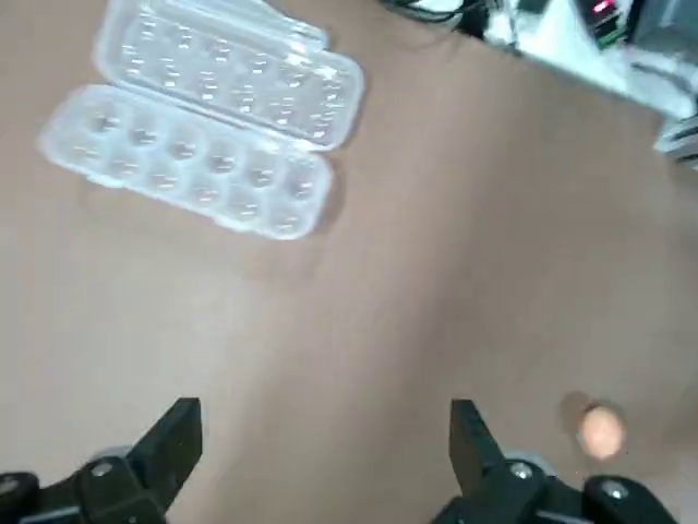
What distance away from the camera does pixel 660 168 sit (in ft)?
1.634

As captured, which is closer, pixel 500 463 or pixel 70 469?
pixel 500 463

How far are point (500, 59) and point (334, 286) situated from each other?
33.3 cm

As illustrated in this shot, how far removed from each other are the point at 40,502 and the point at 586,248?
21.51 inches

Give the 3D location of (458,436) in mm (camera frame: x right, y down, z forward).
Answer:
(32, 50, 126)

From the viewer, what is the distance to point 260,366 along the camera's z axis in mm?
516

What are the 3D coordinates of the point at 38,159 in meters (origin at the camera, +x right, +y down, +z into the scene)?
(-0.380, -0.132, 0.510)

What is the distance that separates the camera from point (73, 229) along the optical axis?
513 mm

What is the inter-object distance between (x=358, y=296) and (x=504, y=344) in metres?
0.186

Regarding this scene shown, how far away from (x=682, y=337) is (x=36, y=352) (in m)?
0.791

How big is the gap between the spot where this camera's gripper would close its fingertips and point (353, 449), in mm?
401

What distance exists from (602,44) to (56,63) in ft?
2.137

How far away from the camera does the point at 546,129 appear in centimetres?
49.9

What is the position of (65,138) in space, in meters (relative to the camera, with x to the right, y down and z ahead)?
(-0.330, -0.151, 0.486)

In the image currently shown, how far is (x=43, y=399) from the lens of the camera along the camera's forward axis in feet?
1.711

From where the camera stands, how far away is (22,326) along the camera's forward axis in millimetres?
518

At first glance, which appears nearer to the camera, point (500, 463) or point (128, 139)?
point (500, 463)

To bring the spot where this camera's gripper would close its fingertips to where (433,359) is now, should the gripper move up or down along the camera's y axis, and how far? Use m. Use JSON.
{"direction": "down", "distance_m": 0.060}

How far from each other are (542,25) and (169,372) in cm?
61.5

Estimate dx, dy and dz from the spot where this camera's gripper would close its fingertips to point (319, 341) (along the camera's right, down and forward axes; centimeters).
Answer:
(-3.0, 3.8, 35.8)

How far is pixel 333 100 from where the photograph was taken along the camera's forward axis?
49.9 cm

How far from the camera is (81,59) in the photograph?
50.4 centimetres

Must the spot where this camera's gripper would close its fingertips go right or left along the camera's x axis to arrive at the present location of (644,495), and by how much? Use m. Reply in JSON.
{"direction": "right", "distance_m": 0.069}

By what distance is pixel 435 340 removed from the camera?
512mm

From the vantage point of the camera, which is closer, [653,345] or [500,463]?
[500,463]
